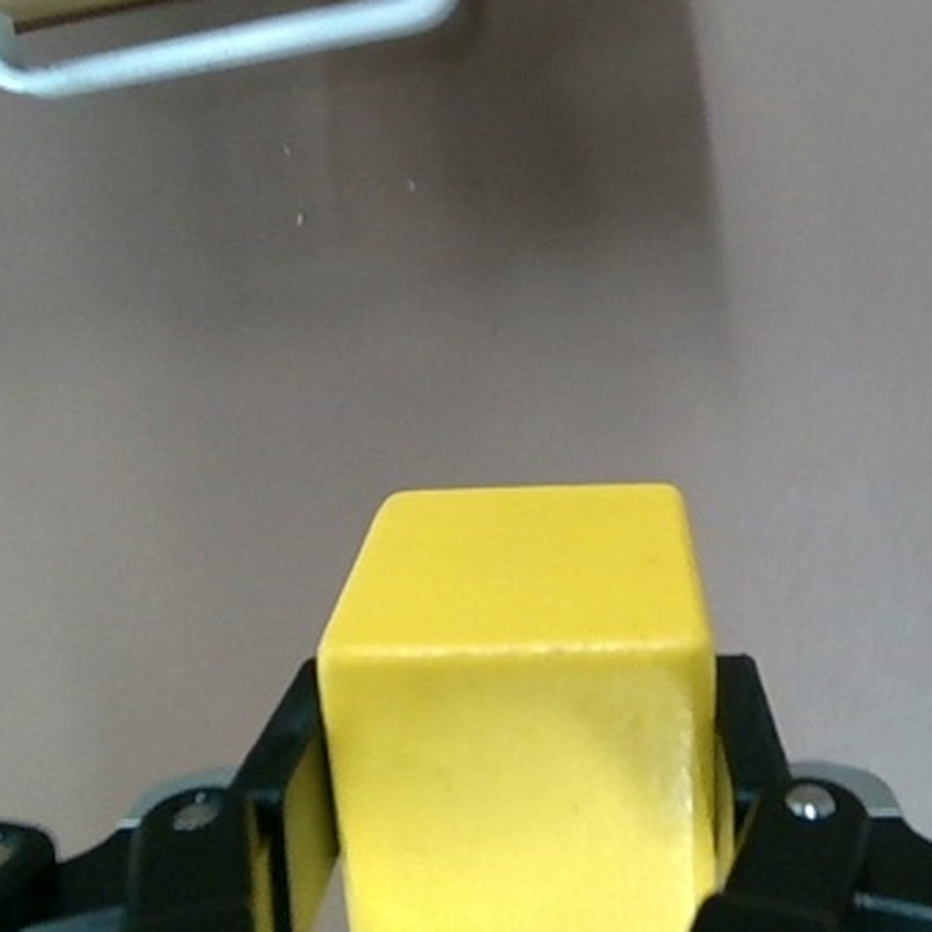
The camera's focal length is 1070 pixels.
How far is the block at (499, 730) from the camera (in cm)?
13.4
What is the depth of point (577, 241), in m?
0.471
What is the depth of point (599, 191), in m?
0.470
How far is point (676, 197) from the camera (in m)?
0.465
